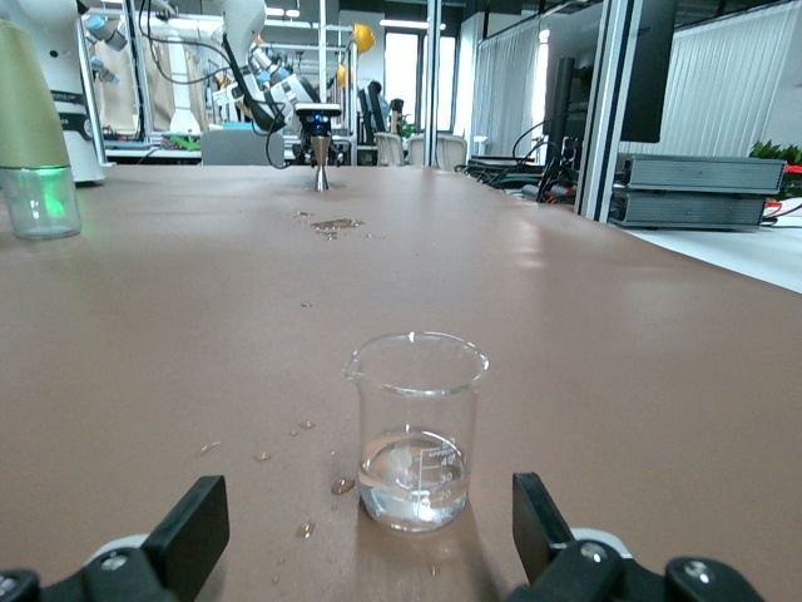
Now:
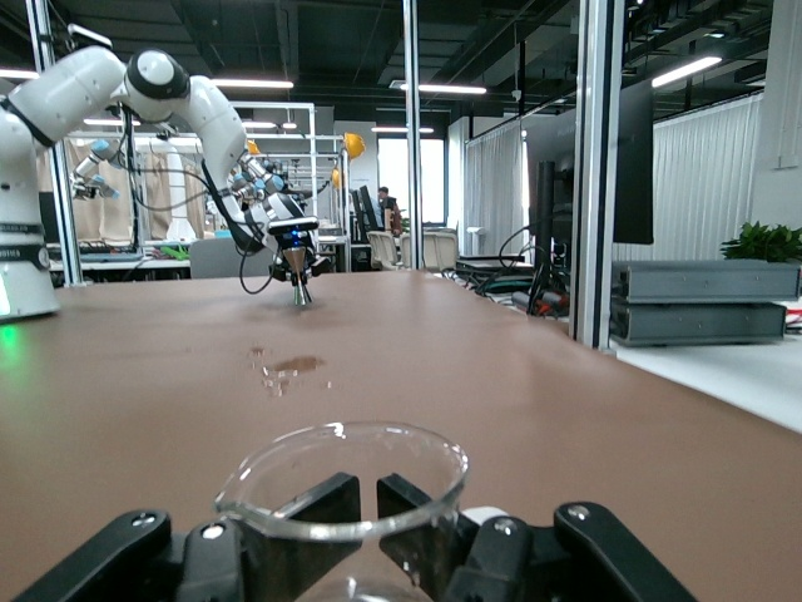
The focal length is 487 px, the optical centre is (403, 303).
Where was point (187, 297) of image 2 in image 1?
[212, 177]
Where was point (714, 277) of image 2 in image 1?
[708, 169]
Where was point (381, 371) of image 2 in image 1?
[412, 230]
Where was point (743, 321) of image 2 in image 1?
[728, 210]
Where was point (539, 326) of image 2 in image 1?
[547, 207]
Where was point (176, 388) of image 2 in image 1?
[240, 233]
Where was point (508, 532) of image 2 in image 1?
on the gripper
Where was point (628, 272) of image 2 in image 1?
[632, 161]
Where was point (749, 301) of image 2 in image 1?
[736, 192]
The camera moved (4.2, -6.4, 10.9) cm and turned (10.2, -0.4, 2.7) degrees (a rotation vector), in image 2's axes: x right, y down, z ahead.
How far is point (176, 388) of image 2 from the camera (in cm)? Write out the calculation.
Match in image 1: (240, 233)
Lens distortion: small
Corrected for the turn = (240, 233) rotated by (-10.2, 0.4, -2.7) degrees = (244, 328)
Parallax in x = 244 - 176 = 68 px
Pixels from centre = 244 - 403 = -159 px
Depth = (focal length · move right - pixels from centre · move ahead) / parallax = (487 · 4.2 - (-159) · 10.9) / 68 = (2045.4 - (-1733.1)) / 68 = 3778.5 / 68 = 55.6 cm
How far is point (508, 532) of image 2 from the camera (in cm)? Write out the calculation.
Match in image 1: it moves with the camera, so can't triangulate
Depth ≈ 10.8 cm
